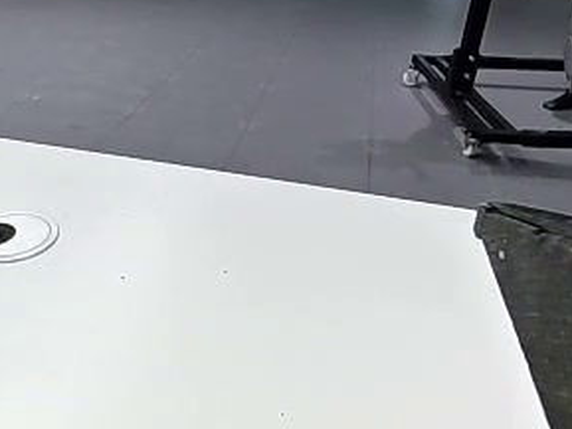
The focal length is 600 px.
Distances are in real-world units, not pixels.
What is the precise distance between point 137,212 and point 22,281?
0.102 metres

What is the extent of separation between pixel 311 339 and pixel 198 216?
0.436 ft

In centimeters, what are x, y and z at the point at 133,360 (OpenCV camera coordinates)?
(-7.7, 7.5, 29.9)

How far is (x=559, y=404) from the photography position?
0.085m

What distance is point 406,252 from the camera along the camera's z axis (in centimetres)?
41.2

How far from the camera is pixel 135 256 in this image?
1.227ft

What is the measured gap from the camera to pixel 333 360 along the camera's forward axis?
0.319m

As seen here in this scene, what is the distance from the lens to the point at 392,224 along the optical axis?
43.9 centimetres

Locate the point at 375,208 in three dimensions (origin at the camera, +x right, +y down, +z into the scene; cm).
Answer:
(6.3, -0.5, 45.6)

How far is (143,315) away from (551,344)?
27.0cm

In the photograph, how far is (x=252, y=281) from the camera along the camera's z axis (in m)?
0.367

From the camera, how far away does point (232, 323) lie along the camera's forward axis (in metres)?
0.334

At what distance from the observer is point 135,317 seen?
1.071 feet

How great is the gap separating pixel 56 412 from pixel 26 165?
257 millimetres

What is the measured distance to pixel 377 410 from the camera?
11.67 inches

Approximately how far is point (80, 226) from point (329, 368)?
0.192m

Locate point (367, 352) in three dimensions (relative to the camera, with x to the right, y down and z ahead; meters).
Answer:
(0.040, 0.071, 0.328)
